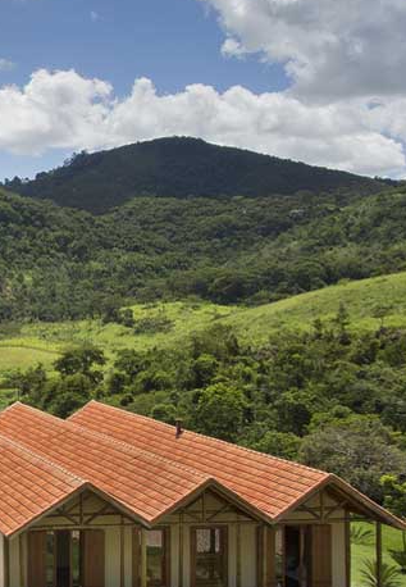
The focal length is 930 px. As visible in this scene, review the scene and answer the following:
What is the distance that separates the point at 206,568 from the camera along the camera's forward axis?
72.5 feet

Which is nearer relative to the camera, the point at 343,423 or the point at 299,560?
the point at 299,560

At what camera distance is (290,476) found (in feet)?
74.8

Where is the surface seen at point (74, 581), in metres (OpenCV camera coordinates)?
(-2.96, 6.65, 21.44)

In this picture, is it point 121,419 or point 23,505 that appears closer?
point 23,505

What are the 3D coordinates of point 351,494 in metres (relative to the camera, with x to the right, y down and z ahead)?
(3.47, 4.73, 22.22)

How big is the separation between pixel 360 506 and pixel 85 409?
14.5 meters

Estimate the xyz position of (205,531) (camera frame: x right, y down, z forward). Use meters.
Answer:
(0.05, 5.66, 22.25)

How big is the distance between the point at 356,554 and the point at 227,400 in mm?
24643

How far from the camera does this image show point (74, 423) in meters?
33.3

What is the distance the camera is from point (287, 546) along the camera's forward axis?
23.3m

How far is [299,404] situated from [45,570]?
3439 centimetres

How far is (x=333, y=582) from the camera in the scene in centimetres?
2317

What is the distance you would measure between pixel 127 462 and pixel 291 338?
159 feet

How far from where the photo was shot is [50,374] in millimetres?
79080

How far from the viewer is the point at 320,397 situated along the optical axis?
5640 cm

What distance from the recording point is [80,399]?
6312cm

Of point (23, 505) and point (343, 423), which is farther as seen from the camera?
point (343, 423)

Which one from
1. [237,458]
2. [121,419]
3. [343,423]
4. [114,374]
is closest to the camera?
[237,458]

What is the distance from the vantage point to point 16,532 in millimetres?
19749

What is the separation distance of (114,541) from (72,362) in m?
56.0

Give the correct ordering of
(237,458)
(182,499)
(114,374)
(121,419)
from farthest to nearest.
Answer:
(114,374) > (121,419) > (237,458) > (182,499)

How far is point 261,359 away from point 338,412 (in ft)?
52.9
